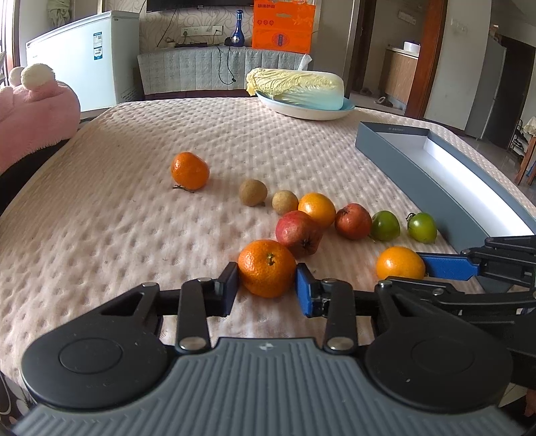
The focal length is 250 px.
* **the tangerine seen at column 267, row 265 grasp width:** 3.4 centimeters
* **proximity winner the tangerine seen at column 267, row 265 vs the box seen at column 281, row 24:** the tangerine
